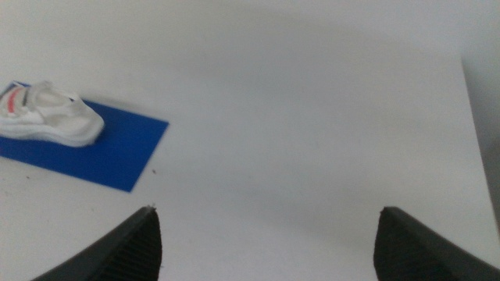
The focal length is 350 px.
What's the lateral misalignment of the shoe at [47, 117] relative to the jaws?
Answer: Estimate: 21.3 centimeters to the left.
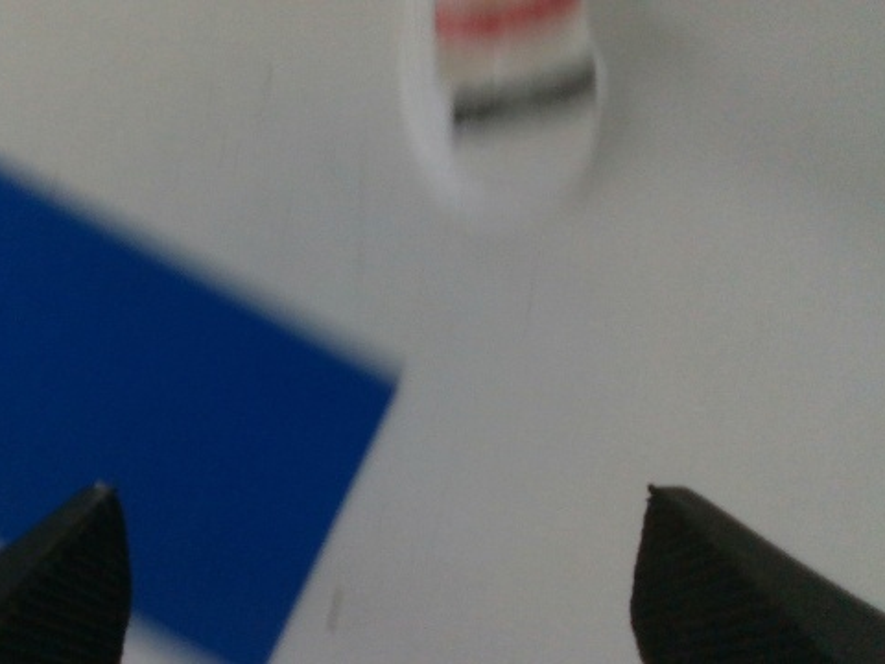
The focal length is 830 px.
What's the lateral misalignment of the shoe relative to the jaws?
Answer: Estimate: 3.8 centimeters to the right.
